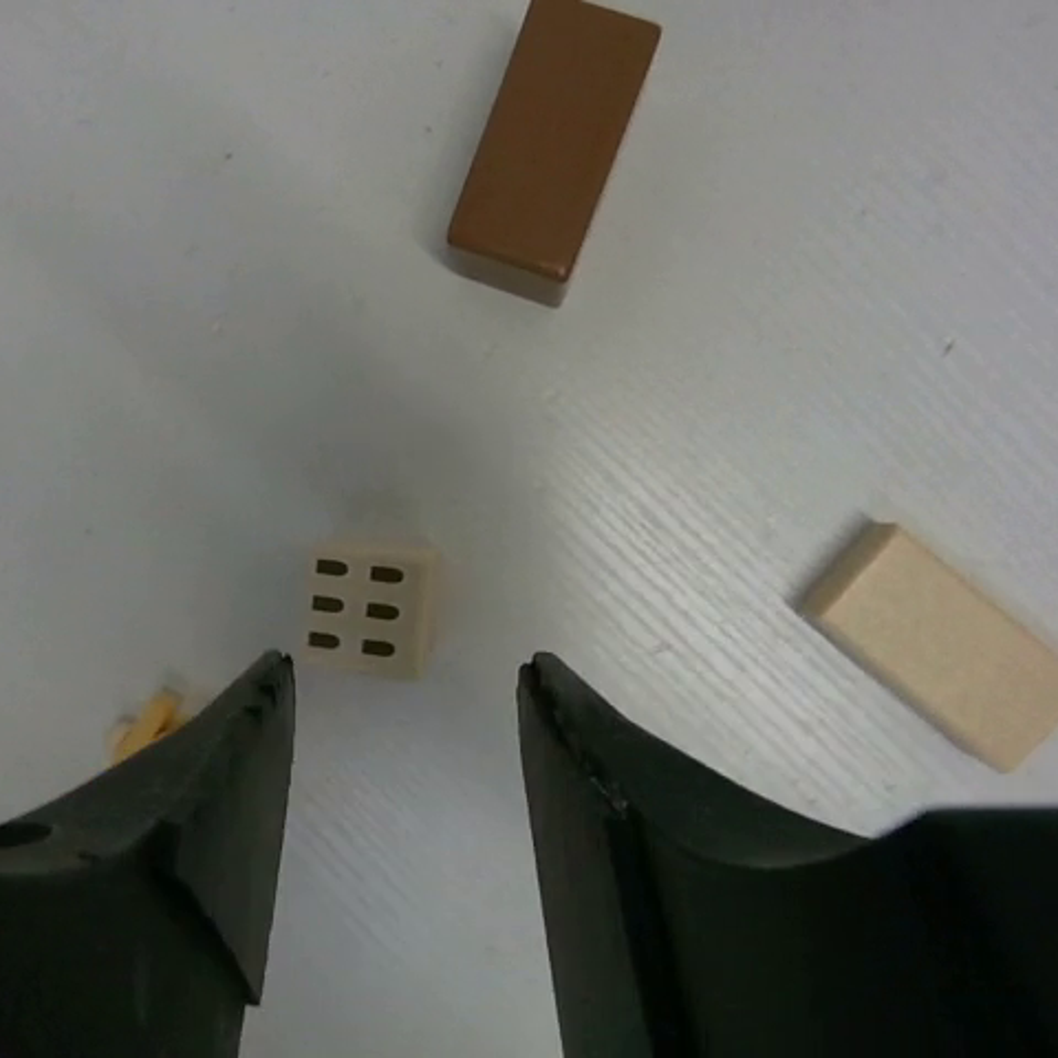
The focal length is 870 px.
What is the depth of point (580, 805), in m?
0.10
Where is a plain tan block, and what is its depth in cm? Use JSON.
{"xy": [944, 646], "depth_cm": 19.9}
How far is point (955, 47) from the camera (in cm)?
20.6
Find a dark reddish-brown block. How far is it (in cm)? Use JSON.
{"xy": [554, 146], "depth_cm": 18.9}
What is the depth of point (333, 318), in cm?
22.6
